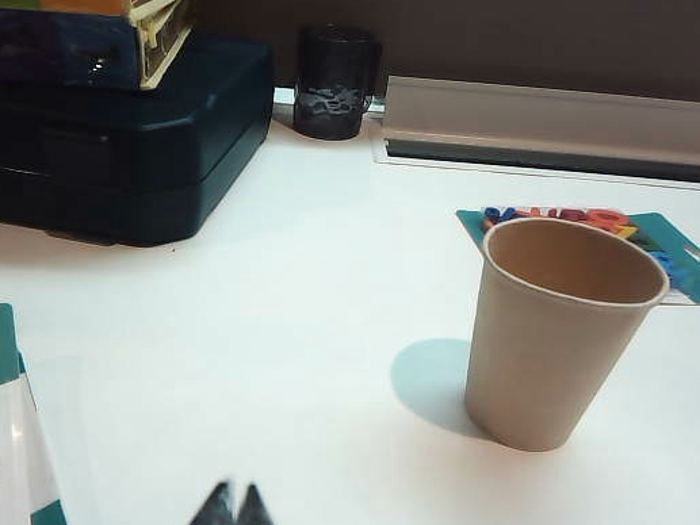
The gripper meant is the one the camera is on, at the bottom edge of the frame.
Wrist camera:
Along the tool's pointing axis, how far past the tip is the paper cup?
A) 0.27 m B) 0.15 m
B
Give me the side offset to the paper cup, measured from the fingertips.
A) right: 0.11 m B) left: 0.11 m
A
